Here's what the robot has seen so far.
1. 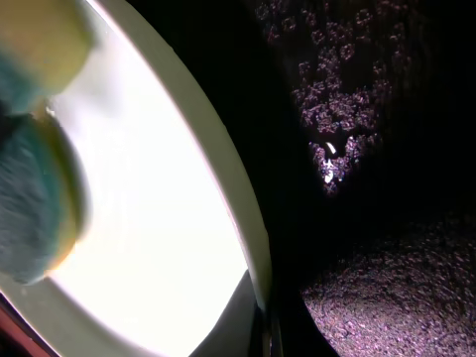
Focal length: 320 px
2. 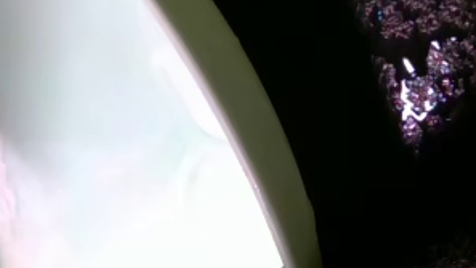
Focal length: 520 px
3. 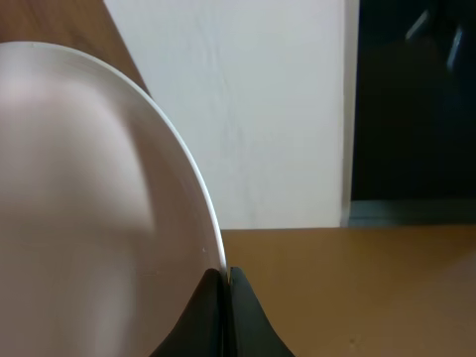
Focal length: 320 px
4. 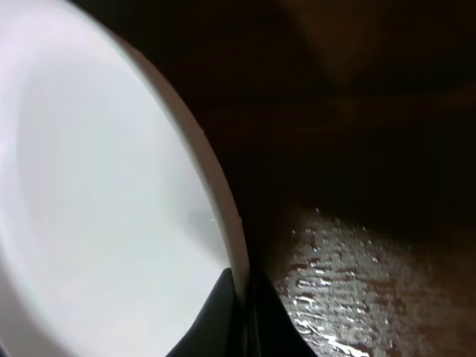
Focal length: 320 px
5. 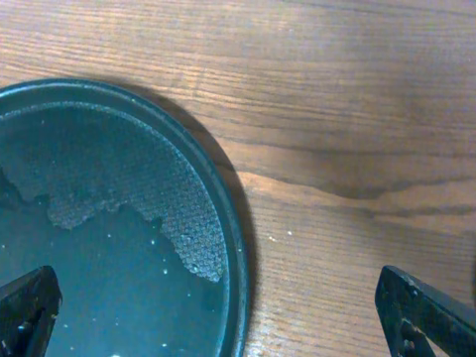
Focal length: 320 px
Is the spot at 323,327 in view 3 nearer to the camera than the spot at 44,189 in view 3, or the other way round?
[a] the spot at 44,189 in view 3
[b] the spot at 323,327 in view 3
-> [a]
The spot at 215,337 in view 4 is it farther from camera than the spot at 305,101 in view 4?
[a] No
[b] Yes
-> [a]
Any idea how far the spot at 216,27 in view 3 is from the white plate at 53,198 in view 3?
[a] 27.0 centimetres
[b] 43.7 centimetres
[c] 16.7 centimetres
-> [b]
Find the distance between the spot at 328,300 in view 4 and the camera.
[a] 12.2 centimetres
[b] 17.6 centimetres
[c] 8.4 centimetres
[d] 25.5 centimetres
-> [a]
